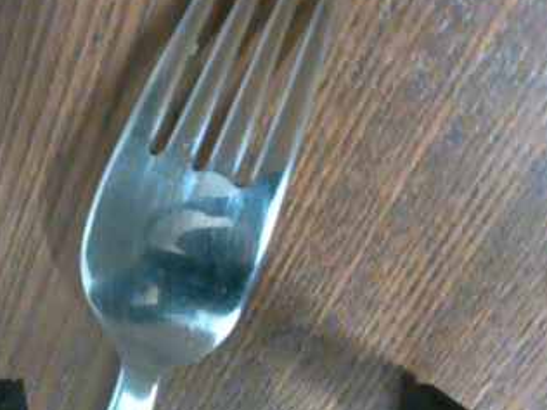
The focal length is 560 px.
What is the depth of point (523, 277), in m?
0.09
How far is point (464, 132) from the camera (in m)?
0.09
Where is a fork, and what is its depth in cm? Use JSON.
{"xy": [180, 224], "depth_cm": 9.7}
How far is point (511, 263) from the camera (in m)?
0.09
